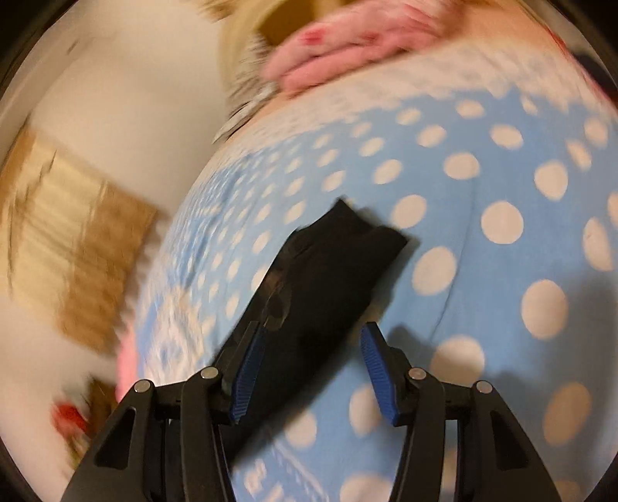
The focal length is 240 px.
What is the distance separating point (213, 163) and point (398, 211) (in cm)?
112.7

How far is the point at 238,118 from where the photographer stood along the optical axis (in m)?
0.931

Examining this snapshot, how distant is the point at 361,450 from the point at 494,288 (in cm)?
12.3

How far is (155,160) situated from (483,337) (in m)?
2.061

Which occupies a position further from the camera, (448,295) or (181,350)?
(181,350)

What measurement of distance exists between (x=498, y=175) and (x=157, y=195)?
2.007 metres

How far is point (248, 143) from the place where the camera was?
2.214ft

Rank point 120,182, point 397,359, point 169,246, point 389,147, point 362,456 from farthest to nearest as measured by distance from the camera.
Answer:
point 120,182
point 169,246
point 389,147
point 362,456
point 397,359

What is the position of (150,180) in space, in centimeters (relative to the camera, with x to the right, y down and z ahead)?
(-126.3, -67.2, 144.9)

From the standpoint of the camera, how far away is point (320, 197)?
263mm

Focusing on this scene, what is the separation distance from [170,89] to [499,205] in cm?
214.2

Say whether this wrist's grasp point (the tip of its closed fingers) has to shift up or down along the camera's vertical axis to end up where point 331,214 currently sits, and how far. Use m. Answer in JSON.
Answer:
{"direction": "up", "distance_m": 0.077}

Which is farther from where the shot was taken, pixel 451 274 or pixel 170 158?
pixel 170 158

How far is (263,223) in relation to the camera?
1.091 feet

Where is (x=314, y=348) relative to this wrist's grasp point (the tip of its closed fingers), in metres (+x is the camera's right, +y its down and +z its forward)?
(0.001, 0.019, 0.024)

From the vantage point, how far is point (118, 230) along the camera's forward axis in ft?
4.422

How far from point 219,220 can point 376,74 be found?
45.1 centimetres

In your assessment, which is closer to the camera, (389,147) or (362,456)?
(362,456)

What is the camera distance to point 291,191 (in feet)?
1.047

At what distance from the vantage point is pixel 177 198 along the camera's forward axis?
163.4 cm

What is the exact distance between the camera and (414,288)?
0.445ft

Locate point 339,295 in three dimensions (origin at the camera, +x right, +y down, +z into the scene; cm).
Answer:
(1.7, 1.8, 14.8)

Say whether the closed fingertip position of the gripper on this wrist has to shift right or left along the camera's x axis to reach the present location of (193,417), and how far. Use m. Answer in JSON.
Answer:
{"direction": "left", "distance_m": 0.036}

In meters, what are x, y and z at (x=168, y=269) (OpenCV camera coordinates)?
(-0.490, 0.010, 0.701)

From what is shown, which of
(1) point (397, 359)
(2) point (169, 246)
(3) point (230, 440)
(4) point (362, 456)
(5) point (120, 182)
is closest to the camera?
(1) point (397, 359)

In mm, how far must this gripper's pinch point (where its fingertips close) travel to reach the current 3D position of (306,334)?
21

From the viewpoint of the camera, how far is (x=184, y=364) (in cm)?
33.6
